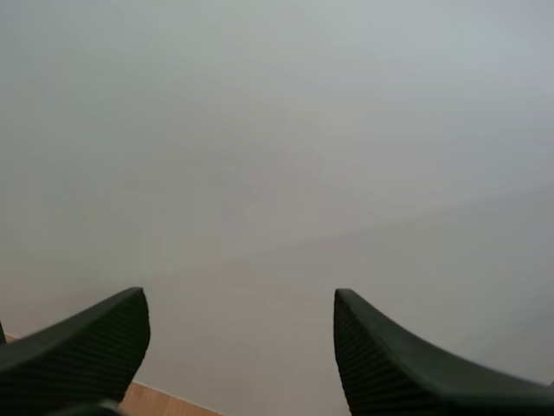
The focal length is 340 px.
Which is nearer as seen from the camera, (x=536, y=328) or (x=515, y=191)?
(x=515, y=191)

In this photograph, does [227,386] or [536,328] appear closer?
[536,328]

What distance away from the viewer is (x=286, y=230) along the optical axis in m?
0.406

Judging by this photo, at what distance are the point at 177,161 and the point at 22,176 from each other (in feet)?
0.692

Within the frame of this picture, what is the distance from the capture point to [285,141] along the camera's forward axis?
0.373 metres

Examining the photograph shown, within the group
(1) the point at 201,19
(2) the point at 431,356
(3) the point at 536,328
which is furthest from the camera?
(3) the point at 536,328

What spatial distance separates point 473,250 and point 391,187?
0.405 ft

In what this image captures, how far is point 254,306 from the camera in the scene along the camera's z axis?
453 millimetres

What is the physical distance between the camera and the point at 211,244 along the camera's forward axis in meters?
0.425

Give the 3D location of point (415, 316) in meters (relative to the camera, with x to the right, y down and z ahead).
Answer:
(0.175, 0.135, 0.426)

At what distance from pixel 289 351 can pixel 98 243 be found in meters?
0.302

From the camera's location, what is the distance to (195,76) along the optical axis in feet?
1.183

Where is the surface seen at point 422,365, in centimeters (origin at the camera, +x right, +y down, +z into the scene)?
(2.8, 3.0, 6.4)

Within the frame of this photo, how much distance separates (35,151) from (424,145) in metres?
0.456

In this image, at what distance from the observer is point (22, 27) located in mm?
358

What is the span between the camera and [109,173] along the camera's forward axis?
406mm

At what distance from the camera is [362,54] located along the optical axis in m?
0.340

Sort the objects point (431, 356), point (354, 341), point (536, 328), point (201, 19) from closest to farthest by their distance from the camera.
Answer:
point (431, 356)
point (354, 341)
point (201, 19)
point (536, 328)

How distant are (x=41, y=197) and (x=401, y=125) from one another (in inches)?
17.67

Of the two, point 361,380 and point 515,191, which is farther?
point 515,191

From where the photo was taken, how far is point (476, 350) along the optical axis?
43.2 centimetres

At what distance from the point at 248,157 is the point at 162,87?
120mm

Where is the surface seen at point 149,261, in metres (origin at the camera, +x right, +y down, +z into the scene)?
(-0.173, 0.067, 0.447)
